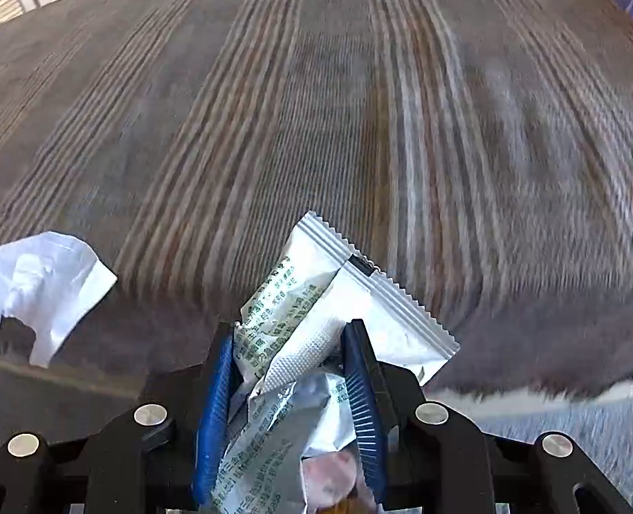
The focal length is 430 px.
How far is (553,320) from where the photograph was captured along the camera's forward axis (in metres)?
0.188

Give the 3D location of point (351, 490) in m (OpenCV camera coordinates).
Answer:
(0.044, 0.266, 0.433)

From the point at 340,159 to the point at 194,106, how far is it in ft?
0.374

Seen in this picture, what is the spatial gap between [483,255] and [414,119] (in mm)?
96

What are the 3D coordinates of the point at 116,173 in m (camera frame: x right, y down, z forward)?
(-0.120, -0.049, 0.233)

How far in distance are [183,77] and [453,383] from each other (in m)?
0.296

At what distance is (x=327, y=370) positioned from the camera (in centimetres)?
12.4

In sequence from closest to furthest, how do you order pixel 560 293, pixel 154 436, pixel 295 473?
1. pixel 154 436
2. pixel 295 473
3. pixel 560 293

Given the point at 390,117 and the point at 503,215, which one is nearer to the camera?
the point at 503,215

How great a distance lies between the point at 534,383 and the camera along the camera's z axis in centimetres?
27.5

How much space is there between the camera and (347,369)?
11.6cm

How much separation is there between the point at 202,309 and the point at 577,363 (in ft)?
0.770

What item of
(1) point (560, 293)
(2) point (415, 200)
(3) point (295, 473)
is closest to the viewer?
(3) point (295, 473)

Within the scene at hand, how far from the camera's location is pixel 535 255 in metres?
0.175

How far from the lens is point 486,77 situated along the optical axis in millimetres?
252

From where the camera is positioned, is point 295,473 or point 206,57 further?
point 206,57

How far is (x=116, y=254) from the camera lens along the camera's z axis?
19.9cm

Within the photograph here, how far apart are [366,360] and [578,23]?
38.8cm

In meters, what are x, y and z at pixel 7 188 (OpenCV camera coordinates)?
(-0.219, -0.046, 0.242)

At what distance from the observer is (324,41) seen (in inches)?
11.60

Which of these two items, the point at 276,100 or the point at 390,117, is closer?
the point at 390,117

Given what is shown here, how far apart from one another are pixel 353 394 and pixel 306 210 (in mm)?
115

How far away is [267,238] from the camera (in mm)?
195
